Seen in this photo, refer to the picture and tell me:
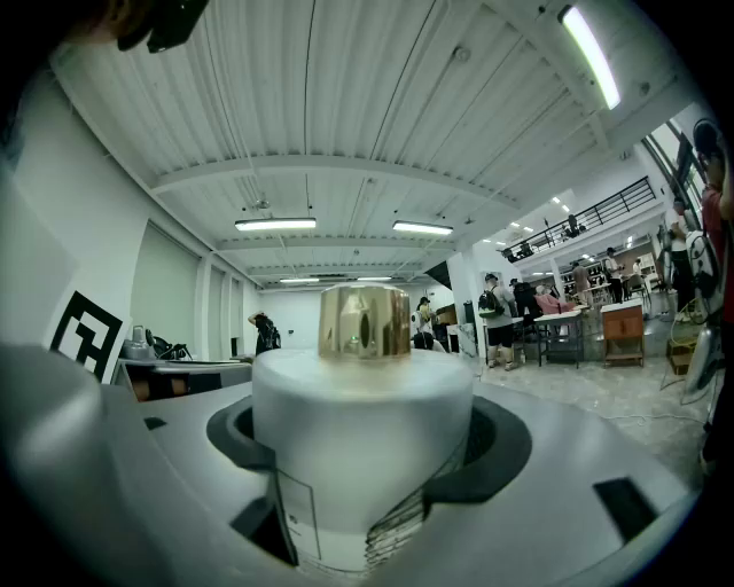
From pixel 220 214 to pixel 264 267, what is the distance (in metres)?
2.47

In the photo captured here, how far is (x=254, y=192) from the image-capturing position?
72.81 inches

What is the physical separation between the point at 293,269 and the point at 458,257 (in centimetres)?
452.1

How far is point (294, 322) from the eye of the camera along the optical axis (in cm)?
518.2

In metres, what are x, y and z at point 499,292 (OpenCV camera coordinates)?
(2.188, 0.045, 2.418)

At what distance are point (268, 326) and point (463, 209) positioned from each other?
4.06 metres

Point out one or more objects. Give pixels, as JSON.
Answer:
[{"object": "container", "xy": [360, 412]}]

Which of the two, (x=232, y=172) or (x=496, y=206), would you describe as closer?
(x=232, y=172)

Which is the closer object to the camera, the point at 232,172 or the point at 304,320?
the point at 232,172

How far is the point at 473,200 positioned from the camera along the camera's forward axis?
240.1cm

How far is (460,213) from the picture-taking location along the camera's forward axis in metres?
2.81

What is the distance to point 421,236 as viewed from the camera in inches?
145.81

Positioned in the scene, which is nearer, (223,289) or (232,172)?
(232,172)

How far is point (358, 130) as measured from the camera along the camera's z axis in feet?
4.28

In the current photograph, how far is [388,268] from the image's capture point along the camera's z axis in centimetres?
514.0

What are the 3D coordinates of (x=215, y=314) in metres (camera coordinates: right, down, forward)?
(-3.427, 0.559, 3.186)

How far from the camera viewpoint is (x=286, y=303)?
17.152ft

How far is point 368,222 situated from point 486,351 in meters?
3.26
